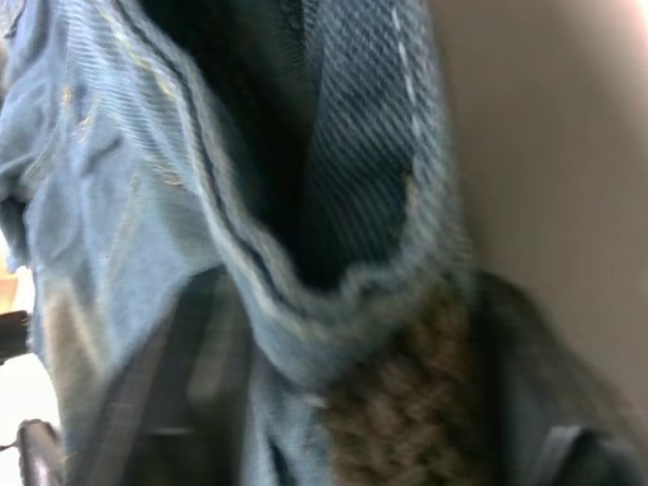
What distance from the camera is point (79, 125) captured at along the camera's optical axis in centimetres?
17.9

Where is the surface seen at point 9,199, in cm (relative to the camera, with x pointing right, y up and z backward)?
(-18.3, 2.5, -28.2)

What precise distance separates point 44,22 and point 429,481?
221mm

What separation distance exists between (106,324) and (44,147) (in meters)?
0.086

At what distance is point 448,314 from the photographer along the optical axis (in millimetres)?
64

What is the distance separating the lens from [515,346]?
0.063m

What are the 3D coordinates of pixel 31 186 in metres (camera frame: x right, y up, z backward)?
(-0.140, 0.027, -0.232)

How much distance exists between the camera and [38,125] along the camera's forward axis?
21.5 centimetres

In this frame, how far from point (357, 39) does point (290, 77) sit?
21 mm

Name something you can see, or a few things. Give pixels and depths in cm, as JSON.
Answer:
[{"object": "belt", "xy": [410, 467], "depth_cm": 6.2}]

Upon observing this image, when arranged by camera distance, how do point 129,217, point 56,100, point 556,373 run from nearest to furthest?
point 556,373
point 129,217
point 56,100

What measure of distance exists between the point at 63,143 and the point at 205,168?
0.163 metres

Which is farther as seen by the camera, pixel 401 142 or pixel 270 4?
pixel 270 4

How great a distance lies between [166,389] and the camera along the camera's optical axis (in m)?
0.060

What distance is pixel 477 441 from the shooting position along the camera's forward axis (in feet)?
0.208

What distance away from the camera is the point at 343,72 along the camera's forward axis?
2.92 inches

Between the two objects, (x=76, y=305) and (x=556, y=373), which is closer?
(x=556, y=373)

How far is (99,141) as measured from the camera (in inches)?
6.42
